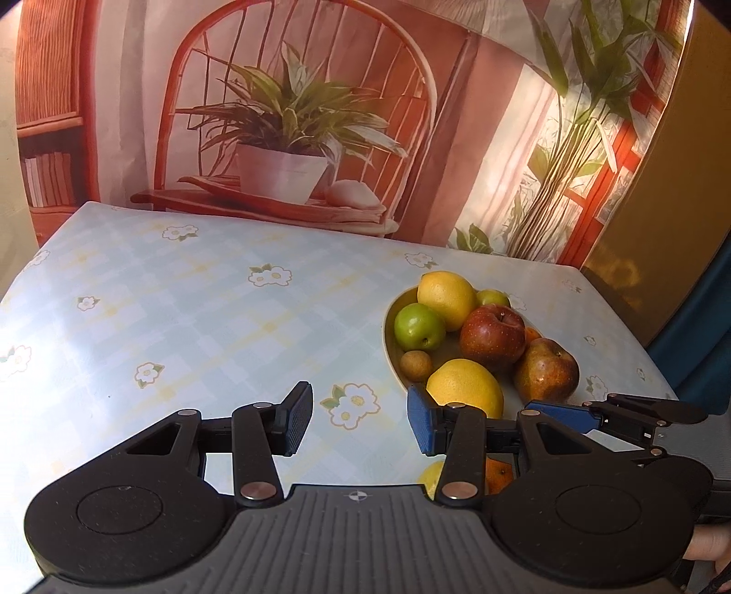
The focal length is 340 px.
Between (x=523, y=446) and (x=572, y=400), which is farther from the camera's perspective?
(x=572, y=400)

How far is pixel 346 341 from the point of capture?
305 mm

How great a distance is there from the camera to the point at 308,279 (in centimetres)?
35.7

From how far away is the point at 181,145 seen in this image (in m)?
0.426

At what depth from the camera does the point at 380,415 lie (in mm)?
255

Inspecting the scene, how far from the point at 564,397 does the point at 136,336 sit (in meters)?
0.375

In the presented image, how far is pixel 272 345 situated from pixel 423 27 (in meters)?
0.454

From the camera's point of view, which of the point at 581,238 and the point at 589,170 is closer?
the point at 589,170

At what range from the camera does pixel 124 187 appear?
0.440 m

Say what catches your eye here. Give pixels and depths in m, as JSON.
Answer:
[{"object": "flowered table", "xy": [183, 311], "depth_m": 0.281}]

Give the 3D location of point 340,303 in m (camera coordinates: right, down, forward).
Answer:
(-0.018, -0.005, 0.342)

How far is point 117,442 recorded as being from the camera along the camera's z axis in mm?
178

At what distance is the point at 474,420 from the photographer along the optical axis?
9.1 cm

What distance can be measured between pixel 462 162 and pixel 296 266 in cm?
34.7

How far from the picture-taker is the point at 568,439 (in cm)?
7.3

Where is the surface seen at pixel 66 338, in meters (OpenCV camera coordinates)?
(-0.256, 0.026, 0.218)

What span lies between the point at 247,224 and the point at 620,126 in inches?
28.31

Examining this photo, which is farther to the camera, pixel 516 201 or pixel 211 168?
pixel 516 201
